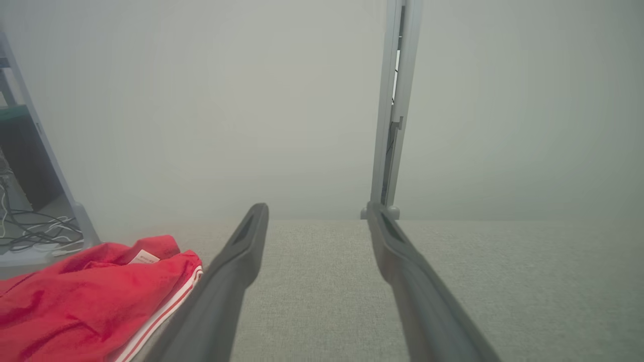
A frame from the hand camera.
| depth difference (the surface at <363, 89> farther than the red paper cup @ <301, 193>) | not found |
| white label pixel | <143, 257> |
